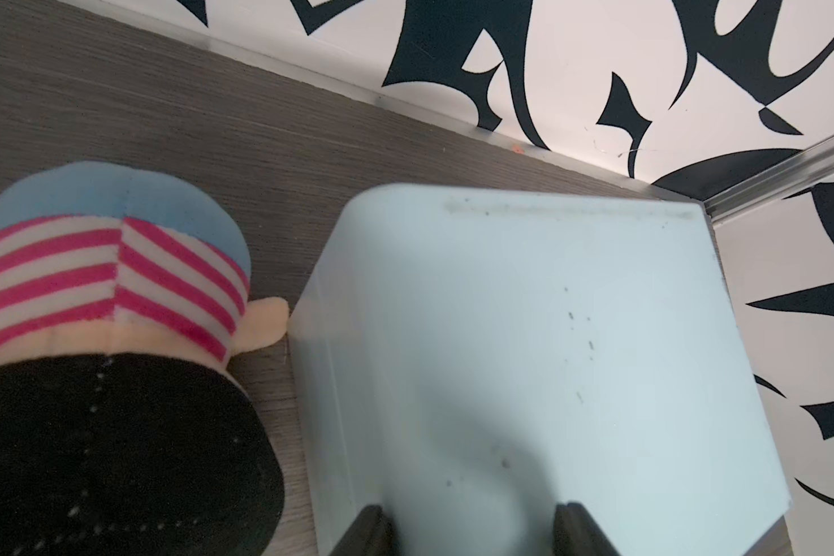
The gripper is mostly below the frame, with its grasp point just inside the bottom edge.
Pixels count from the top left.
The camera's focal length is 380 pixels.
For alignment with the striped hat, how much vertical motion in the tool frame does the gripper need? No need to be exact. Up by 5 centimeters.
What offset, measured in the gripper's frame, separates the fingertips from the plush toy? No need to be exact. Left by 10 centimeters, up by 0 centimeters, forward by 1 centimeter.
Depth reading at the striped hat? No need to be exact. About 14 centimeters.
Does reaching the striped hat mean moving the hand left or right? Left.
